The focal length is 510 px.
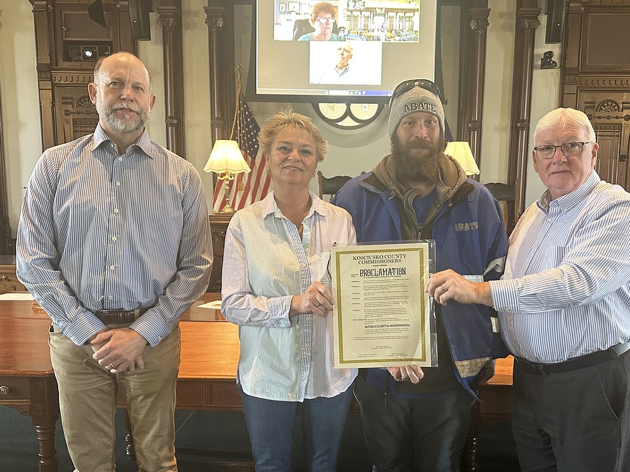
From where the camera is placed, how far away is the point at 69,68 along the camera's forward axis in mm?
5613

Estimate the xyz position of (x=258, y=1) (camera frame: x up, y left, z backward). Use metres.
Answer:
(2.46, 0.59, -5.31)

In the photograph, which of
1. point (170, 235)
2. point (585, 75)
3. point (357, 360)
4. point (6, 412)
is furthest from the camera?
point (585, 75)

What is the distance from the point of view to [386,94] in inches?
214

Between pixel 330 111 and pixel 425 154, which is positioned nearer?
pixel 425 154

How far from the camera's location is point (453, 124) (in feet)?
18.6

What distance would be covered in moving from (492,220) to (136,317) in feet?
3.91

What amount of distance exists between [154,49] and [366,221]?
491 cm

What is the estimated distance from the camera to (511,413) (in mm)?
1820

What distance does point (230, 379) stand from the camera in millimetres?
1966

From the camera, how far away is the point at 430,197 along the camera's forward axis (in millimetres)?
1608

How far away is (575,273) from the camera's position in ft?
4.65

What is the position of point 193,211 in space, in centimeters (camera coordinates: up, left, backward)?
(8, 42, -175)

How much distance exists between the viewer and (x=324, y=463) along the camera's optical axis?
62.5 inches

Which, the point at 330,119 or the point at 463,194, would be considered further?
the point at 330,119

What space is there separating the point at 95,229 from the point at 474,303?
120 cm

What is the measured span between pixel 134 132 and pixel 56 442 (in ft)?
6.62

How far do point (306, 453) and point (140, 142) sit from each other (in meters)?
1.15

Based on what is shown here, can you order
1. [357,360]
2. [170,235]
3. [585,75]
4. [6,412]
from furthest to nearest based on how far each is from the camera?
[585,75] → [6,412] → [170,235] → [357,360]

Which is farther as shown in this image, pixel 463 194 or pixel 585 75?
pixel 585 75

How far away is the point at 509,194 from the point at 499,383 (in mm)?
3657

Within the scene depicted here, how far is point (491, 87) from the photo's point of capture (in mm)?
5543

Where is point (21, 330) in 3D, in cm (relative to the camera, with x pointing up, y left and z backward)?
(-46, 143, -250)
